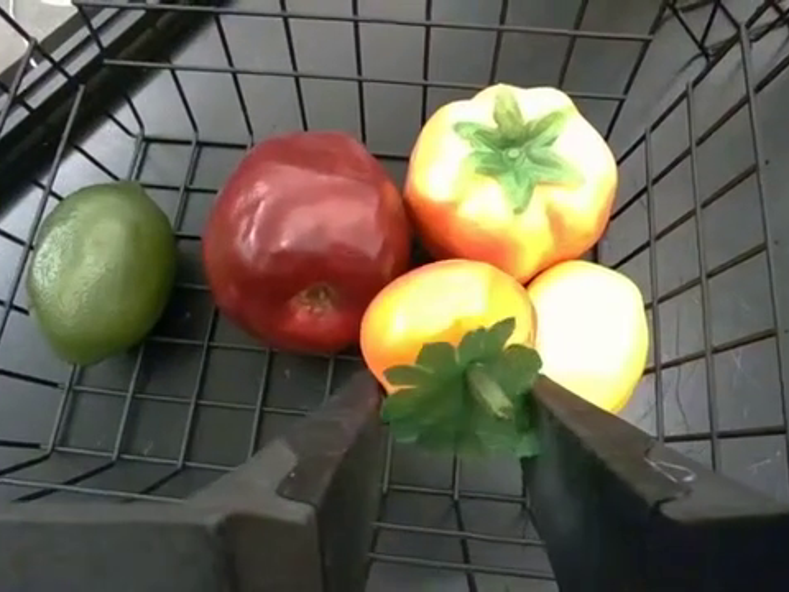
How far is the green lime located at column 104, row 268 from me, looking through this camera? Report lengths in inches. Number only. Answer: 7.7
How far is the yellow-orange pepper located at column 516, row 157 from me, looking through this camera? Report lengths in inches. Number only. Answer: 7.3
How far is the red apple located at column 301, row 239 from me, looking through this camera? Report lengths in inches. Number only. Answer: 6.7
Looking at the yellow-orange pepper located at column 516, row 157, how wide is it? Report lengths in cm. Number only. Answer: 7.3
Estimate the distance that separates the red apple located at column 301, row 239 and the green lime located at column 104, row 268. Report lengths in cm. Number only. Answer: 8.2
